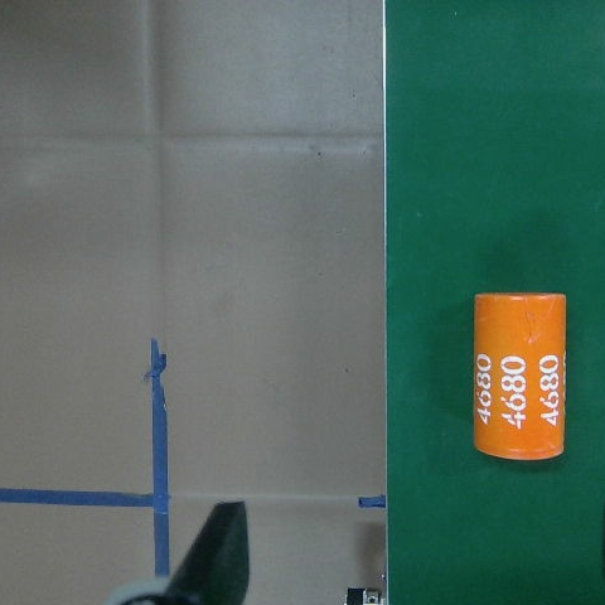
(1) Where is the orange cylinder at pixel (x=518, y=374) left-right relative to the gripper fingers, and how far?
Solution: 5.6 cm to the right
(2) In the gripper frame, how far must I translate up or down so I'm aligned with the orange cylinder at pixel (x=518, y=374)?
Solution: 1.1 cm up
(3) How far to go forward till I'm level with the orange cylinder at pixel (x=518, y=374)?
Solution: About 12.9 cm
